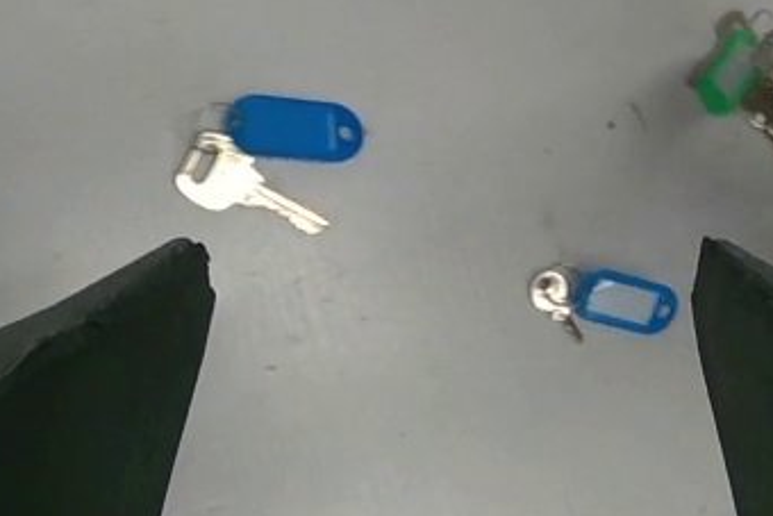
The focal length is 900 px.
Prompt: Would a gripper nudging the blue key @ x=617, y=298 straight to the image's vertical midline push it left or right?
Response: left

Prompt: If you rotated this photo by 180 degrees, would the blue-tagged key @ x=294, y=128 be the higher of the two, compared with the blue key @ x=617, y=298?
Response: no

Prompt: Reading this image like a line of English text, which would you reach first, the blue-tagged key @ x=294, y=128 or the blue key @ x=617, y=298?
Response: the blue-tagged key

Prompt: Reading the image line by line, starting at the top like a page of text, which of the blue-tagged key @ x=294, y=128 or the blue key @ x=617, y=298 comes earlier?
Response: the blue-tagged key

